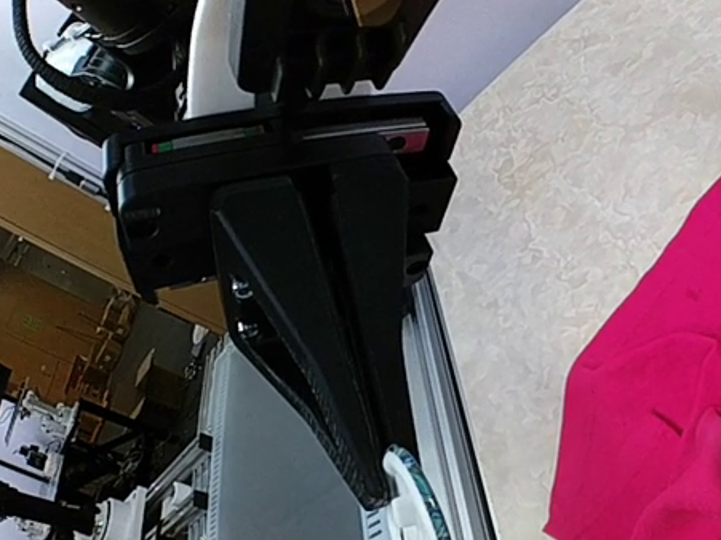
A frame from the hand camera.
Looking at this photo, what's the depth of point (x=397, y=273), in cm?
12.8
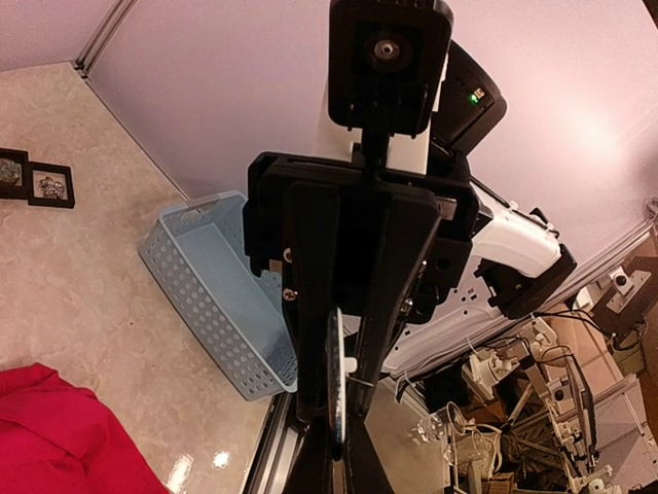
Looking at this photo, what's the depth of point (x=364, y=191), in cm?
13.3
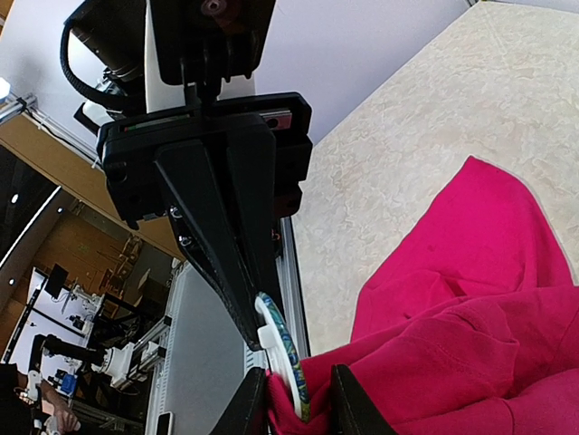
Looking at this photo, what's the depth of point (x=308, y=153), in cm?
15.6
